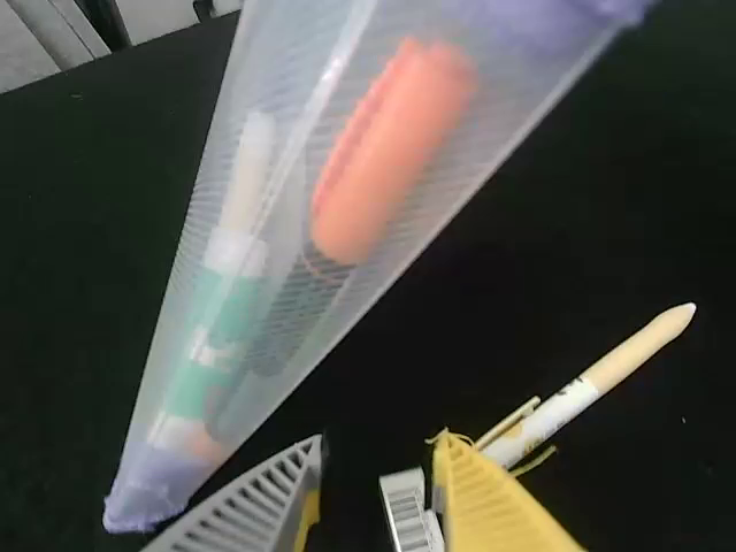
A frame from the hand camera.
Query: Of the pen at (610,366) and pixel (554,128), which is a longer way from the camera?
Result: Pixel (554,128)
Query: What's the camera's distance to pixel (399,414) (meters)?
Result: Approximately 0.207 m
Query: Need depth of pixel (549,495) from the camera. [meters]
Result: Approximately 0.191 m
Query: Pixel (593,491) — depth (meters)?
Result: Approximately 0.191 m
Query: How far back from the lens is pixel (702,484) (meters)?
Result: Approximately 0.190 m
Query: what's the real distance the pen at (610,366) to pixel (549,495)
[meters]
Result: Approximately 0.057 m
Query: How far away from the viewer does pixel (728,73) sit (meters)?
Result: Approximately 0.281 m
